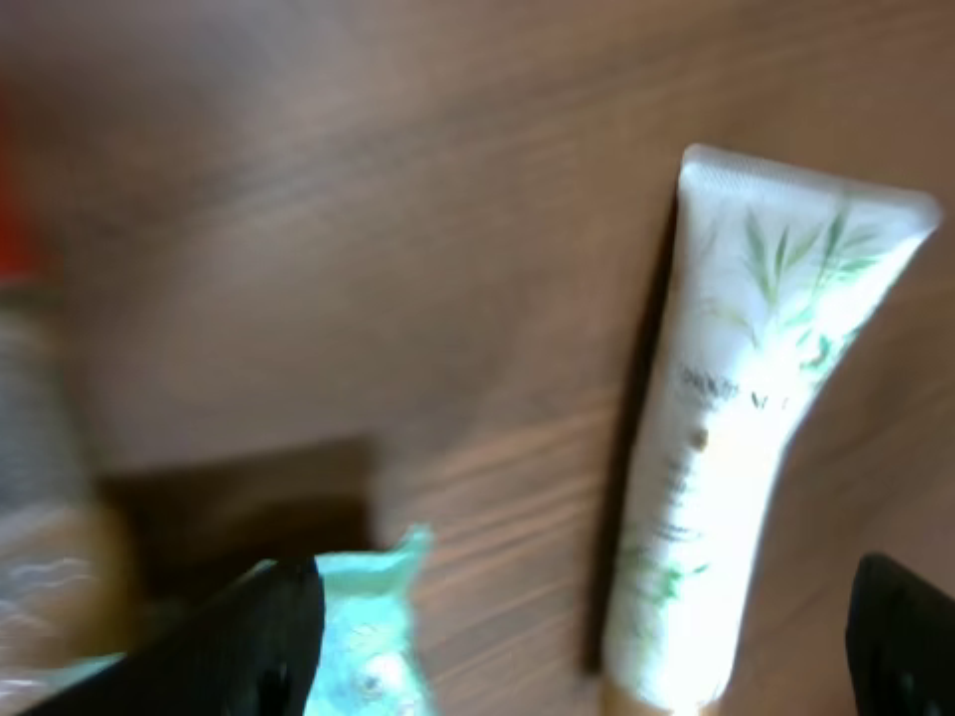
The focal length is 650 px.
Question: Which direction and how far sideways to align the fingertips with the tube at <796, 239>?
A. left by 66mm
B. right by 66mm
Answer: B

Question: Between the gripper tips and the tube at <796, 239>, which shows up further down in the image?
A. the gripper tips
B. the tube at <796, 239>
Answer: A

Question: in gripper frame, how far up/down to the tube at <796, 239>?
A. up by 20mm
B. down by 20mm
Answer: A

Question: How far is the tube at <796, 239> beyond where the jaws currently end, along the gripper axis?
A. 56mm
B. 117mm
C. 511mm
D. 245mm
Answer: B

